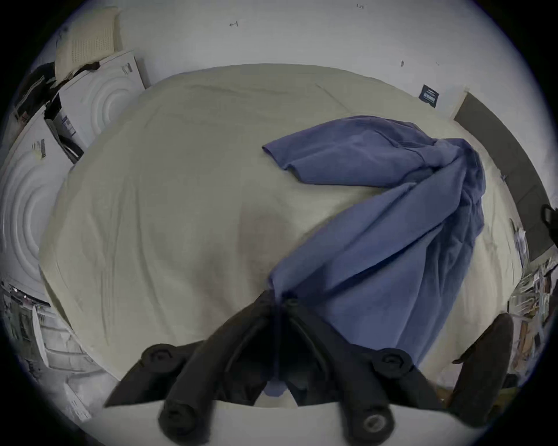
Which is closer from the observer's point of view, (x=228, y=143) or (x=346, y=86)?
(x=228, y=143)

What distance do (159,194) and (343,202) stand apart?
20.7 centimetres

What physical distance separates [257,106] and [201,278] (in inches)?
11.53

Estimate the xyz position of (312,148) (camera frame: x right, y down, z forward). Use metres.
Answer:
(0.040, -0.092, 0.186)

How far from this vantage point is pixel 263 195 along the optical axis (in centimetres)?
15.9

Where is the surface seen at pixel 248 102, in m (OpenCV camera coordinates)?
(-0.060, -0.234, 0.260)

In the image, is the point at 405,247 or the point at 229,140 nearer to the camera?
the point at 405,247

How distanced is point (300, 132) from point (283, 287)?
0.19 meters

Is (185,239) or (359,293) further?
(185,239)

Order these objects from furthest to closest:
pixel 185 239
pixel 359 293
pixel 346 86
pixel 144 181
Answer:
pixel 346 86, pixel 144 181, pixel 185 239, pixel 359 293

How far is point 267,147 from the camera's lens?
7.31 inches

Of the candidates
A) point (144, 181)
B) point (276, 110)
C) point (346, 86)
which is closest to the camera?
point (144, 181)

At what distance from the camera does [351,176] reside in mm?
165

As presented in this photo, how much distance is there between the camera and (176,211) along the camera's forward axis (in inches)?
5.88

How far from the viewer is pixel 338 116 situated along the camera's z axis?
0.791ft

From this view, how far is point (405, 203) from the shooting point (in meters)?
0.13

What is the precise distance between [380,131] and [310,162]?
16.6 cm

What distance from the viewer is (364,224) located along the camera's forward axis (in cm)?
12.3

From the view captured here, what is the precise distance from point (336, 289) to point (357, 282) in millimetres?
19

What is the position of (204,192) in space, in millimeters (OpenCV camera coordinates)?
(-79, -32, 160)

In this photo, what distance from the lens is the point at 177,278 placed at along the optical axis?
0.393ft

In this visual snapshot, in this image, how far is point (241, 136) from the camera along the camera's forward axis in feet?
0.67

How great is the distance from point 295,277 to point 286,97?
0.34m
